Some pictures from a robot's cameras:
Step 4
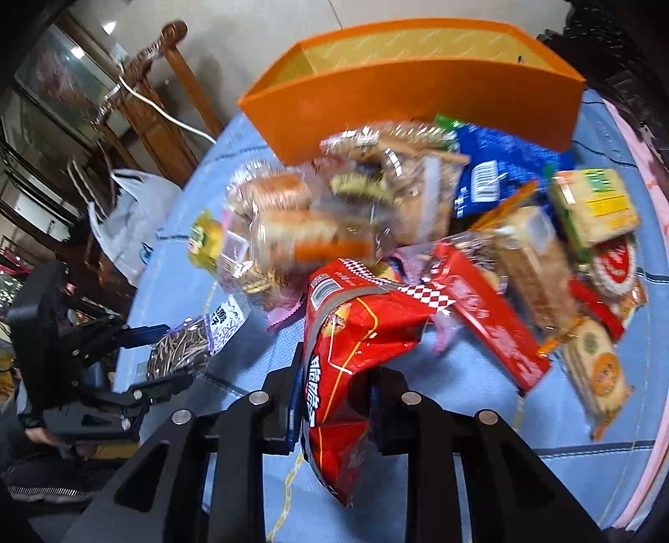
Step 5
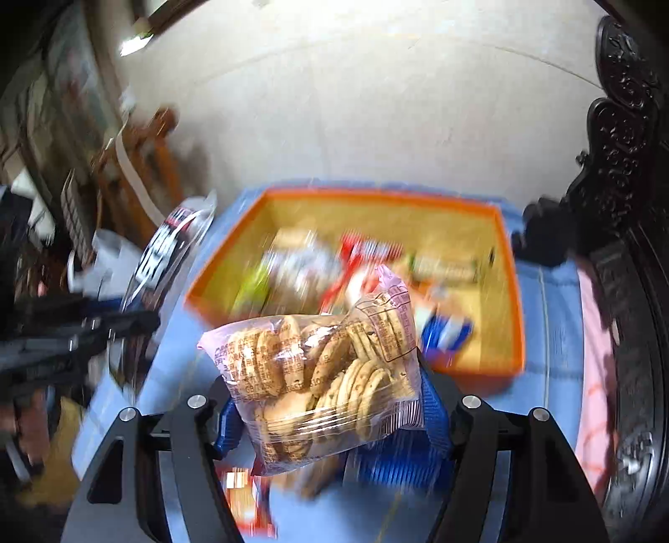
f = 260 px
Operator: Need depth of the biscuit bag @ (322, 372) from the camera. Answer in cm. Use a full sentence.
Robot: Seen from the camera, the biscuit bag @ (322, 372) lies at a depth of 8.2 centimetres.
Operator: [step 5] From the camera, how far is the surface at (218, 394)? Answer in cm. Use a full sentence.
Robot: The surface at (218, 394) is at a depth of 8.1 centimetres.
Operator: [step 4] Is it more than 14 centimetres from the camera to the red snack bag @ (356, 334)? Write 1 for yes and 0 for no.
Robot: 0
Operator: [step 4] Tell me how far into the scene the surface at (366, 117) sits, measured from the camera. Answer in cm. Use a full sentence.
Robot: By my estimate, the surface at (366, 117) is 19.6 centimetres from the camera.
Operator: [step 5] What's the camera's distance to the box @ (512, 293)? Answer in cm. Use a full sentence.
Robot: The z-distance from the camera to the box @ (512, 293) is 20.7 centimetres.
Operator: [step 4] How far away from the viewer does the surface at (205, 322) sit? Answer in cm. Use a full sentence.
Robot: The range from the camera to the surface at (205, 322) is 20.0 centimetres.
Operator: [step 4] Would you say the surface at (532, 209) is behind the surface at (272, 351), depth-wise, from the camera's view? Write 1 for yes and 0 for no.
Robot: 0
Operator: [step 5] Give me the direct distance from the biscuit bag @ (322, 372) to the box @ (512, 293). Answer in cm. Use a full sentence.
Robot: Between the biscuit bag @ (322, 372) and the box @ (512, 293), the distance is 21.8 centimetres.
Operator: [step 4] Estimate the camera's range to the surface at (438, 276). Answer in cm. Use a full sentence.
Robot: The distance from the camera to the surface at (438, 276) is 13.5 centimetres.
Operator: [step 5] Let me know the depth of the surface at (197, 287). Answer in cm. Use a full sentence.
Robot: Looking through the camera, the surface at (197, 287) is about 26.5 centimetres away.
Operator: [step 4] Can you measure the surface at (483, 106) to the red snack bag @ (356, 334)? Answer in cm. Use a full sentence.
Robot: The real-world distance between the surface at (483, 106) and the red snack bag @ (356, 334) is approximately 21.5 centimetres.
